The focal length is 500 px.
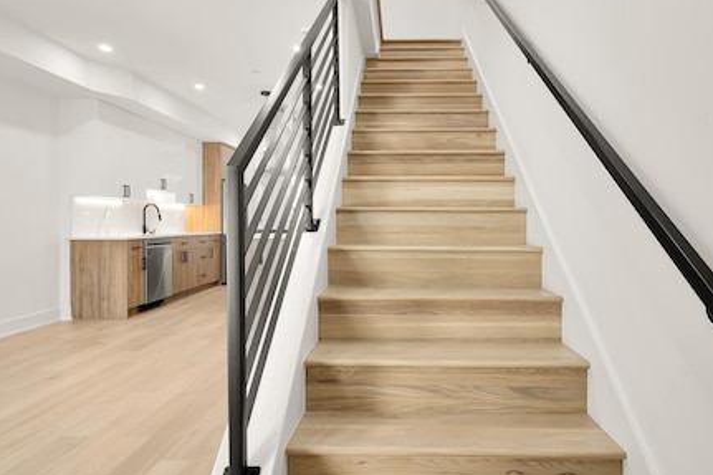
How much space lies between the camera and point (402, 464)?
4.77 ft

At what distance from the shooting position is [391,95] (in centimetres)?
394

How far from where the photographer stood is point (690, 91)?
3.57ft

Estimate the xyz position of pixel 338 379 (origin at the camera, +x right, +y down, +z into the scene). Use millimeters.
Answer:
(-57, 488, 1728)

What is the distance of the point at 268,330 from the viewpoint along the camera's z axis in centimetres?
162

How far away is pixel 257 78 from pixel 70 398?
14.3ft

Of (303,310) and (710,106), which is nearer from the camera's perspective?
(710,106)

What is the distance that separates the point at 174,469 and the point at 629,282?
1867 mm

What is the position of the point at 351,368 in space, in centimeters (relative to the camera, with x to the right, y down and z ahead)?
(-1, 45, 172)

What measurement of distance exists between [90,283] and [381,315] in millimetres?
4575

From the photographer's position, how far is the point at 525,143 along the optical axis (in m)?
2.60

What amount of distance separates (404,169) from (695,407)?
2205 mm

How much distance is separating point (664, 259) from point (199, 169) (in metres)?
8.29

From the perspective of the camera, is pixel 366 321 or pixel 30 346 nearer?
pixel 366 321

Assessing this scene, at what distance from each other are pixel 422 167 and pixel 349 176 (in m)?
0.46

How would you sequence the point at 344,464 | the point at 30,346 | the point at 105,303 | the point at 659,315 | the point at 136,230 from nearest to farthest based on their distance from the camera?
the point at 659,315
the point at 344,464
the point at 30,346
the point at 105,303
the point at 136,230

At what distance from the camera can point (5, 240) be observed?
493 cm

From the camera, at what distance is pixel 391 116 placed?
11.9 feet

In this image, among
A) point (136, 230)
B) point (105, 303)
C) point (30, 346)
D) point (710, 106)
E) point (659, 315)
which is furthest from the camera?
point (136, 230)

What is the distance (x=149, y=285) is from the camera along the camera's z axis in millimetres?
5906

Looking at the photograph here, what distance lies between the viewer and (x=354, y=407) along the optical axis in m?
1.73

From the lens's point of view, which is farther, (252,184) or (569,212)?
(569,212)

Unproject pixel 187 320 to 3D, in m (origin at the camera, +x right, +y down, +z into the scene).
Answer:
(-1.73, 0.85, 5.33)
